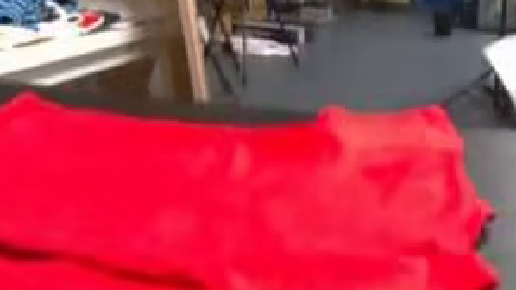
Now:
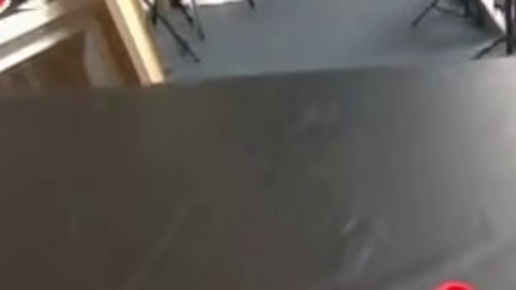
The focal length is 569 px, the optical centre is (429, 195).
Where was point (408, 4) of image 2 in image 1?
[441, 86]
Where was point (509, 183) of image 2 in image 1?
[498, 219]
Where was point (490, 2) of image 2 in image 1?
out of view
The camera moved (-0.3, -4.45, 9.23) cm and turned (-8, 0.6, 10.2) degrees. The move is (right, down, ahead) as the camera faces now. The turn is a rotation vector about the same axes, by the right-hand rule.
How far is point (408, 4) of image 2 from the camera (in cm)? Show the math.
Match in image 1: (441, 86)
Lens distortion: small
With the camera's turn undone = (441, 86) rotated by (8, -0.6, -10.2) degrees = (408, 1)
Shift in y = 1 - 4 = -3 px, too small to triangulate
Depth by eye: about 373.8 cm
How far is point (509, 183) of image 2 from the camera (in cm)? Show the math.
Match in image 1: (498, 219)
Lens distortion: small
With the camera's turn undone = (498, 219) rotated by (8, -0.6, -10.2) degrees = (488, 128)
Shift in y = 128 - 183 = -55 px
Pixels from centre = 128 - 195 = -67 px
Depth = (focal length * move down - pixels from centre * move ahead) / shift = (569 * (-4.45) - (-67) * 9.23) / (-55) = (-2532.05 - (-618.41)) / (-55) = -1913.64 / (-55) = 34.8 cm
